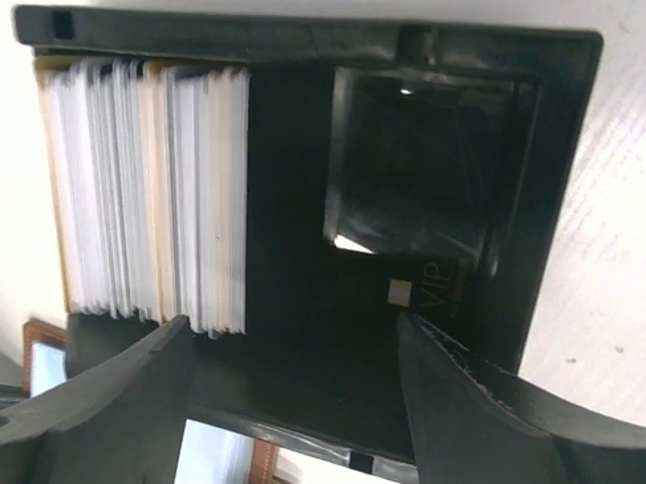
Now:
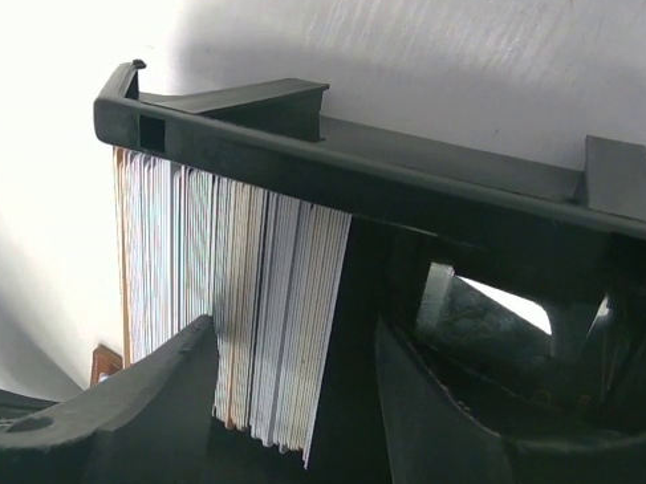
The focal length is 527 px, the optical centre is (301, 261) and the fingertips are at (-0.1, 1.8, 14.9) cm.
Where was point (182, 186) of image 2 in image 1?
[96, 96]
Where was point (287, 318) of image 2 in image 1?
[198, 202]
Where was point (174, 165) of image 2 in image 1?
[87, 74]
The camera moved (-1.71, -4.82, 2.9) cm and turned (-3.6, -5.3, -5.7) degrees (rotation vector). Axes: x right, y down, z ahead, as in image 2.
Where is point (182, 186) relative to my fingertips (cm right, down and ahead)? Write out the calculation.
Match in image 1: (96, 96)
Lens distortion: small
Without the rotation = (96, 96) rotated by (3.6, 5.3, 5.7) degrees = (165, 47)
Shift in y = 47 − 186 = -139 px
Pixels from centre = 47 − 261 = -214 px
Depth = (focal length × move down − pixels from centre × move ahead) / shift = (527 × (-4.82) − (-214) × 2.9) / (-139) = (-2540.14 − (-620.6)) / (-139) = -1919.54 / (-139) = 13.8 cm
Right of the camera = (x − centre x) × depth / focal length = (182 − 301) × 13.8 / 527 = -3.1 cm
Down from the camera = (y − centre y) × depth / focal length = (186 − 261) × 13.8 / 527 = -2.0 cm
From the fingertips = (right, down, depth) − fingertips = (-3.1, -2.0, 13.8) − (-0.1, 1.8, 14.9) = (-3.0, -3.8, -1.1) cm
Between the fingers? no
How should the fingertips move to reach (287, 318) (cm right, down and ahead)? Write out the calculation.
Match in image 1: (198, 202)
Lens distortion: small
Without the rotation = (198, 202) rotated by (3.6, 5.3, 5.7) degrees = (255, 162)
Shift in y = 162 − 318 = -156 px
Pixels from centre = 162 − 261 = -99 px
Depth = (focal length × move down − pixels from centre × move ahead) / shift = (527 × (-4.82) − (-99) × 2.9) / (-156) = (-2540.14 − (-287.1)) / (-156) = -2253.04 / (-156) = 14.4 cm
Right of the camera = (x − centre x) × depth / focal length = (287 − 301) × 14.4 / 527 = -0.4 cm
Down from the camera = (y − centre y) × depth / focal length = (318 − 261) × 14.4 / 527 = 1.6 cm
From the fingertips = (right, down, depth) − fingertips = (-0.4, 1.6, 14.4) − (-0.1, 1.8, 14.9) = (-0.3, -0.2, -0.5) cm
Between the fingers? yes
